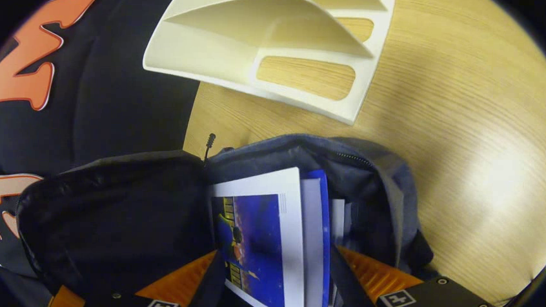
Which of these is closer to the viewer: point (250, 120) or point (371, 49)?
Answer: Point (371, 49).
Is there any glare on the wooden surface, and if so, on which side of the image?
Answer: Yes, a bright patch on the right
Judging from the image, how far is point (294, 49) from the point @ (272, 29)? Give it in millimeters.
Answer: Roughly 56 mm.
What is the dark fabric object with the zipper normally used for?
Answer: Carrying belongings
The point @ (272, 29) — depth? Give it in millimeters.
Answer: Roughly 216 mm.
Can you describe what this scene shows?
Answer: A dark bag lies open at the edge of a light wooden surface, with books or folders inside it. A cream-coloured plastic holder with cut-out openings rests on the surface above the bag. Orange and black gripper fingers reach in from the bottom of the view, and a black area with orange shapes is at the upper left.
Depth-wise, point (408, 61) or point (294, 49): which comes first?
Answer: Point (408, 61).
